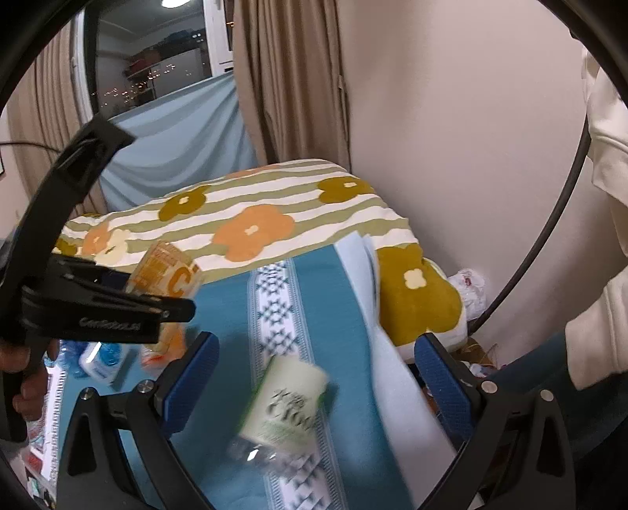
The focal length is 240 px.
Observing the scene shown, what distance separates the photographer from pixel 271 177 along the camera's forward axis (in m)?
1.023

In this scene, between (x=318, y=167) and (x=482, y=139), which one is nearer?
(x=482, y=139)

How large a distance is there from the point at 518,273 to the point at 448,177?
1.412 ft

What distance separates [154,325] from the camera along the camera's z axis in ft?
0.401

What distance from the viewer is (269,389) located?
0.586ft

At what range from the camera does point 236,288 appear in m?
0.343

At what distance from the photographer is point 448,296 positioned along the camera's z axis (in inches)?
17.81

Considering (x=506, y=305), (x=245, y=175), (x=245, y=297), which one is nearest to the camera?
(x=245, y=297)

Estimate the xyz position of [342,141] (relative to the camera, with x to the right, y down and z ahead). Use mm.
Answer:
(158, -705, 1217)

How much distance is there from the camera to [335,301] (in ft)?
1.026

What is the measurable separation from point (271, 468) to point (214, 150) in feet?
4.987

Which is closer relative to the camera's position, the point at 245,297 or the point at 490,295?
the point at 245,297

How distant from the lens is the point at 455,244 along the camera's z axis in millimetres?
688

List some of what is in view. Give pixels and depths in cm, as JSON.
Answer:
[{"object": "striped flowered pillow", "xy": [251, 220], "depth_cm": 80.1}, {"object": "blanket", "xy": [337, 314], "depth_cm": 29.8}]

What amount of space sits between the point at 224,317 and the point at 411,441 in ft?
0.878

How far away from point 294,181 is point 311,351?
2.808 feet

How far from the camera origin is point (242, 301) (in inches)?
12.76

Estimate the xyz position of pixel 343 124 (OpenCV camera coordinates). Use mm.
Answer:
(156, -782, 1148)
